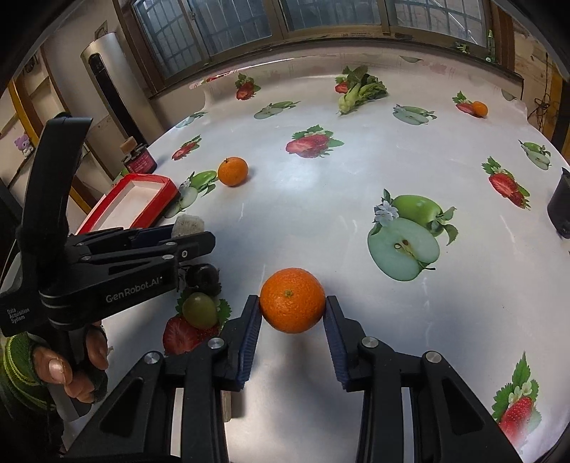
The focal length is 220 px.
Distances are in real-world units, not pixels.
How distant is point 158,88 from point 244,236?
2.228 m

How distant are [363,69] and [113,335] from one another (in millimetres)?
579

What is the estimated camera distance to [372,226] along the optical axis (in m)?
0.172

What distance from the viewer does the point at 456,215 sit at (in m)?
0.157

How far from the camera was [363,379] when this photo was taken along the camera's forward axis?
0.065 metres

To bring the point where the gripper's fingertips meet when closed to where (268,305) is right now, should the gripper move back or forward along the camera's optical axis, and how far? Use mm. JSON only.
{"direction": "back", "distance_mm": 19}

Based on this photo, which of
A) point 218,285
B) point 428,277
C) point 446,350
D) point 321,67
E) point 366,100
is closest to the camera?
point 446,350

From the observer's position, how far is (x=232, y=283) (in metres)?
0.172

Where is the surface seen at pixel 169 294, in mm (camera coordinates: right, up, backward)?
(-114, -46, -181)

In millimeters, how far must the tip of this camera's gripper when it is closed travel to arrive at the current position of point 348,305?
41

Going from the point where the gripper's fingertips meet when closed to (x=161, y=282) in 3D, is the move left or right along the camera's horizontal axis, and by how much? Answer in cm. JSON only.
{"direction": "left", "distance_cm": 6.9}

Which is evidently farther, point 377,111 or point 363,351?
point 377,111

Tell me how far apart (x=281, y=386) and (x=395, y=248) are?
0.426 feet

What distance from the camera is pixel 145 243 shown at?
0.534ft

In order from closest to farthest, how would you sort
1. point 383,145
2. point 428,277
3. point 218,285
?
point 428,277 < point 218,285 < point 383,145

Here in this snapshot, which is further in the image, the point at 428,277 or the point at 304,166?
the point at 304,166

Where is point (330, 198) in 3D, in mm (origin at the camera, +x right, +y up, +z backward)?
(37, 43, -200)

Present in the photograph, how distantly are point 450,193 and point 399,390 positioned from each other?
7.83 inches

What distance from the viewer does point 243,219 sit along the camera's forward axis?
211mm

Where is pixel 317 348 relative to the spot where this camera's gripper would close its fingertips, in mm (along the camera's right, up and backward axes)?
(16, -30, 0)

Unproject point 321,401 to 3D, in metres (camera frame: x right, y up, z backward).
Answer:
(0.019, -0.096, -0.109)

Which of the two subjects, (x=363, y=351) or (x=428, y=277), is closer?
(x=363, y=351)

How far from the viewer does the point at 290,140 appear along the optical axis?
11.16 inches

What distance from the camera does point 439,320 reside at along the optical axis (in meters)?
0.117

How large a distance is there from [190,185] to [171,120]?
2012 mm

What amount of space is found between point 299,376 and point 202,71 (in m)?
1.857

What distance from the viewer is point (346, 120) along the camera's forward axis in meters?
0.291
